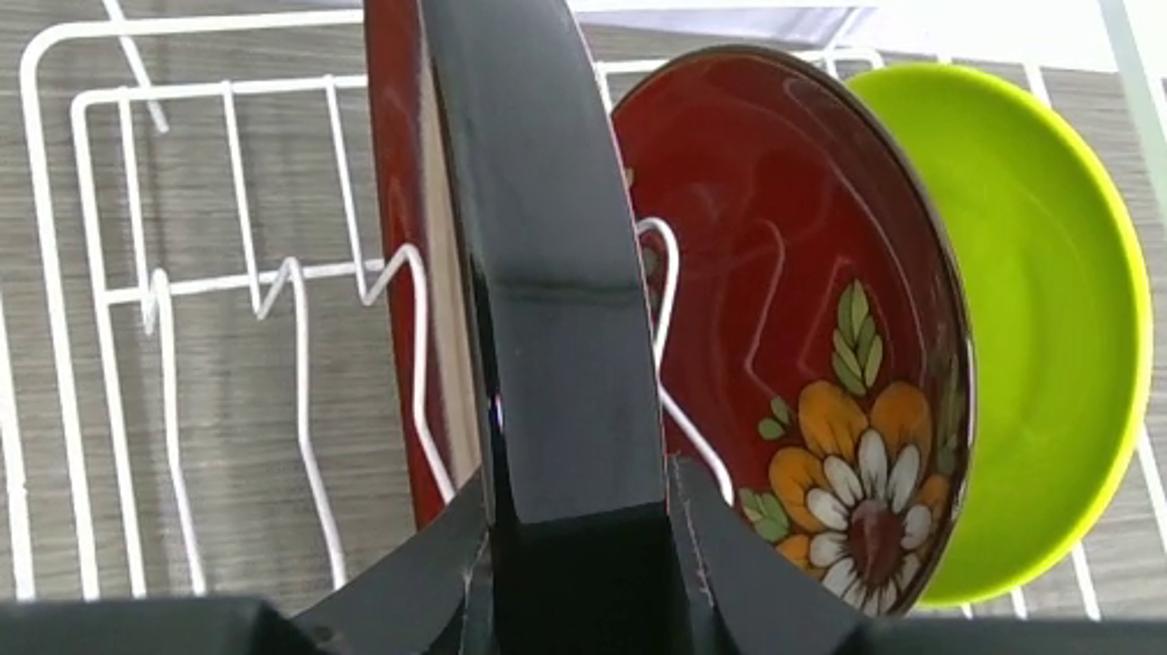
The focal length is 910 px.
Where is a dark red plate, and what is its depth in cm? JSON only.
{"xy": [816, 350], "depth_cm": 20.9}
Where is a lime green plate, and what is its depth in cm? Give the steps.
Position in the image: (1026, 204)
Edge pixels: (982, 74), (1052, 562)
Apparent size = √((1052 − 982)² + (562 − 74)²) = 493 px
Physical size ≈ 12.4 cm
Distance from the camera = focal length × physical size / apparent size = 910 × 12.4 / 493 = 22.9 cm
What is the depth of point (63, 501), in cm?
26.0
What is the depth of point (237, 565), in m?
0.269
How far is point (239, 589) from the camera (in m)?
0.268
